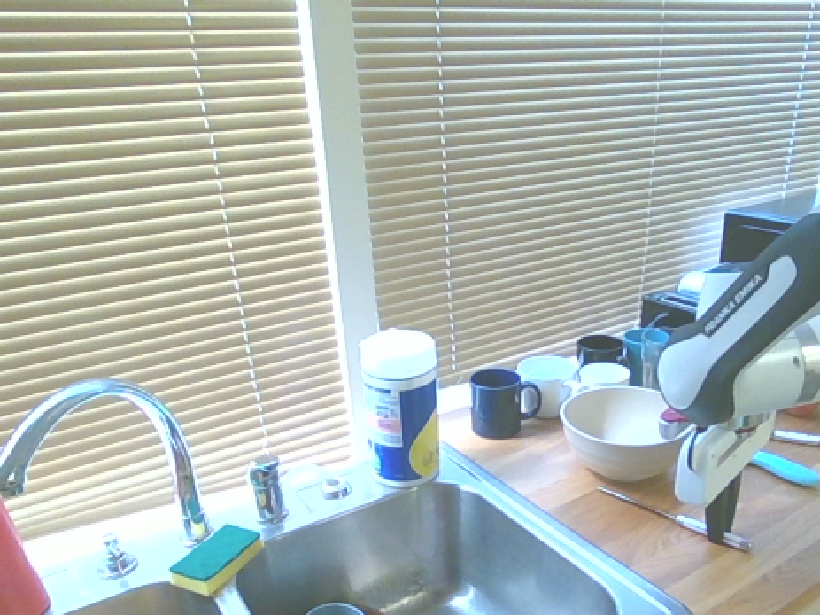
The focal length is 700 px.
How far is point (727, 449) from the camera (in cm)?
78.7
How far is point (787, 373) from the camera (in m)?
0.64
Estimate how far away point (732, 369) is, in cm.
60.5
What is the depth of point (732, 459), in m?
0.80
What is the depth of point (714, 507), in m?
0.84
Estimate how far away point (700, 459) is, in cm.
74.9
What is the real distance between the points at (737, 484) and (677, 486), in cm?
12.7
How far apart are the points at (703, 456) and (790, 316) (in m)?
0.25
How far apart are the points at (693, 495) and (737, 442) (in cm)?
9.8
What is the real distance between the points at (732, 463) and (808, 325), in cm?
20.6
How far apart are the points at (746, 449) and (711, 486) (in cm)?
9.4
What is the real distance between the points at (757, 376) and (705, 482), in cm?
16.4
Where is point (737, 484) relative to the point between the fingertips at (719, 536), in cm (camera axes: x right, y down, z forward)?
1.1, -6.8, -2.4
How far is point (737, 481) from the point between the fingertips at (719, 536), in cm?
7.8
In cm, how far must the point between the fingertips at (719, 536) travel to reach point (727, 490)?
8.1
